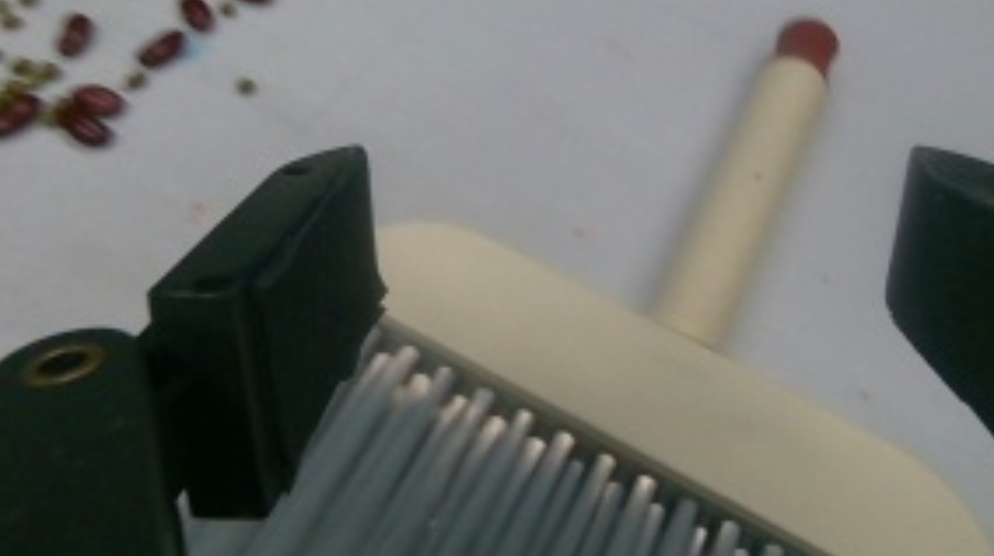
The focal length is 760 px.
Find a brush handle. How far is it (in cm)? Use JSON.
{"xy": [750, 187], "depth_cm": 23.3}
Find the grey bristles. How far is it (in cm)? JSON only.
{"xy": [533, 494], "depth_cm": 15.3}
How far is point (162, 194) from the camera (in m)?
0.197
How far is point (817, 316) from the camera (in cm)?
21.6
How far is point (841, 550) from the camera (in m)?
0.150
